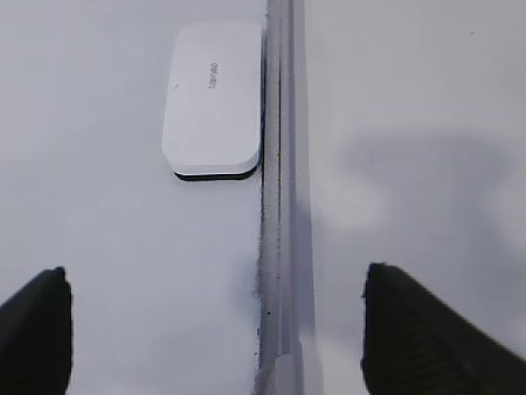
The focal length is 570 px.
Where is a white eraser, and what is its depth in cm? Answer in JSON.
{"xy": [213, 108], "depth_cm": 38.2}
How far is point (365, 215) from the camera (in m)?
0.34
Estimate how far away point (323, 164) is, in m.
0.37
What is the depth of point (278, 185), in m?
0.35
